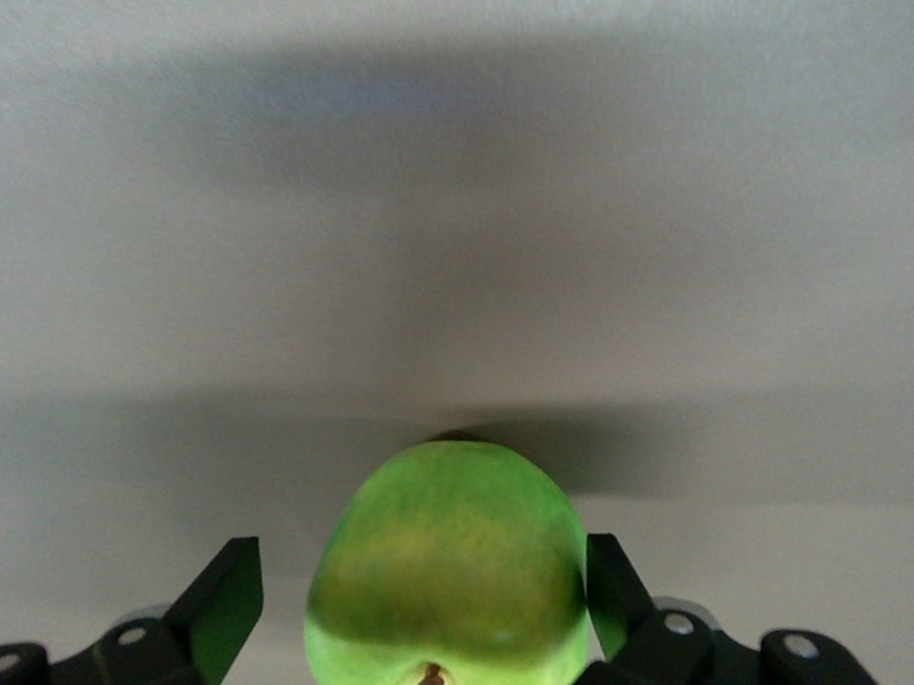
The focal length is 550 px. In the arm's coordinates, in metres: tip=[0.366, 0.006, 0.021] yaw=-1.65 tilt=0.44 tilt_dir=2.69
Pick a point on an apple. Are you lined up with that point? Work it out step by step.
Apple: at (447, 564)
Spot straight below the gripper: (440, 481)
Gap right in the image ≈ 0.012 m
Gap up in the image ≈ 0.026 m, after correcting for the viewing angle (in raw pixels, the point is below the landing spot)
Image right, in the arm's axes = (cos(yaw), sin(yaw)) = (cos(-1.65), sin(-1.65)) = (-0.079, -0.997)
Image up, in the arm's axes = (-sin(yaw), cos(yaw)) = (0.997, -0.079)
Move = gap right × image right + gap up × image up = 0.012 × (-0.079, -0.997) + 0.026 × (0.997, -0.079) = (0.025, -0.014) m
Goal = tip + move = (0.366, 0.006) + (0.025, -0.014) = (0.391, -0.008) m
Length of the move = √(0.025² + (-0.014)²) = 0.029 m
Lined up (within 0.02 m)? 0.029 ≥ 0.02, so no
